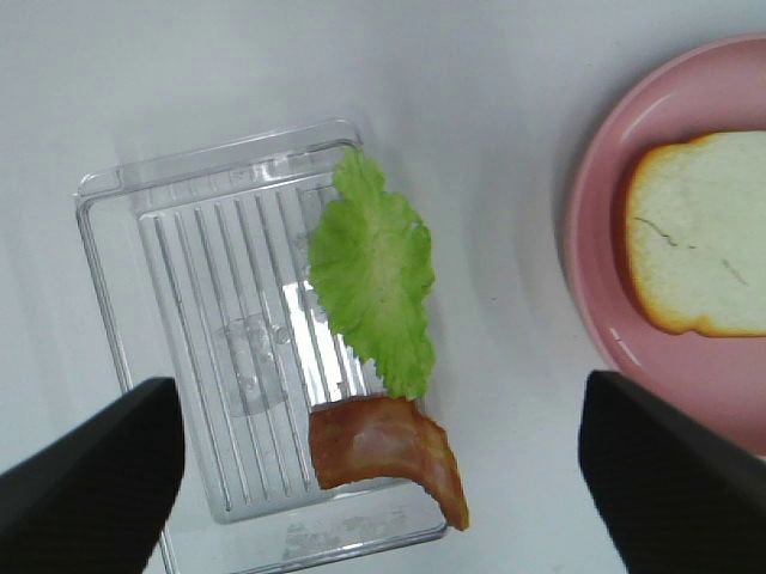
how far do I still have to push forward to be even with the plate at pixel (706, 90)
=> approximately 21.2 cm
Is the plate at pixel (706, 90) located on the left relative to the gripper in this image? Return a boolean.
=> false
